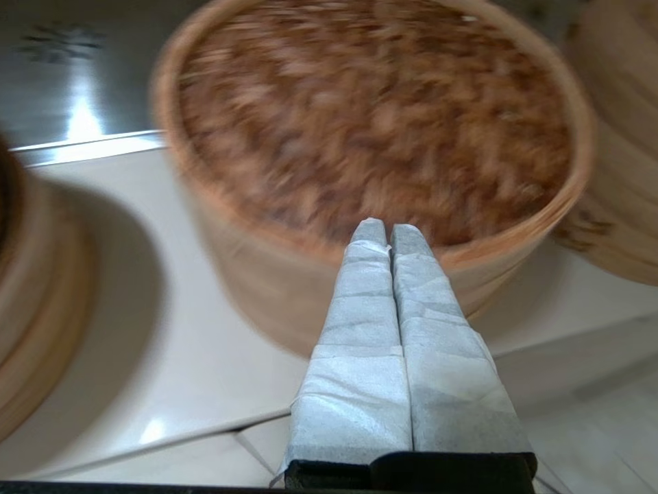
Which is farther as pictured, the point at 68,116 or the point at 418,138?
the point at 68,116

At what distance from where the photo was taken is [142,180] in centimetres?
42.0

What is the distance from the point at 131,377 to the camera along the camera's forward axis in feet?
1.12

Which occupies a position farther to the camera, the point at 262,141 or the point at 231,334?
the point at 231,334

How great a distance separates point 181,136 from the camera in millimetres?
244

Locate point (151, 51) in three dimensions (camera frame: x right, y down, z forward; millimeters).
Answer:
(-204, -226, 523)

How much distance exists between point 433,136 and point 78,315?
28.6 centimetres

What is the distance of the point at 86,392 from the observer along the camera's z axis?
13.20 inches

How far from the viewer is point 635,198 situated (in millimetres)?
351

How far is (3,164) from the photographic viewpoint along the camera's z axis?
12.46 inches

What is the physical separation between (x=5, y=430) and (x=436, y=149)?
0.34 metres

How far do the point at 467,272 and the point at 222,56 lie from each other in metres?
0.20

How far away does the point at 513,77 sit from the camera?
286 mm

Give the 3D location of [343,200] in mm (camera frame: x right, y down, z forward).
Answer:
(8, -24, 233)

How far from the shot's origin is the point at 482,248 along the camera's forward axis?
22.4 centimetres

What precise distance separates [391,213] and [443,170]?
0.137ft

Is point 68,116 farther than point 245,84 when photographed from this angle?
Yes
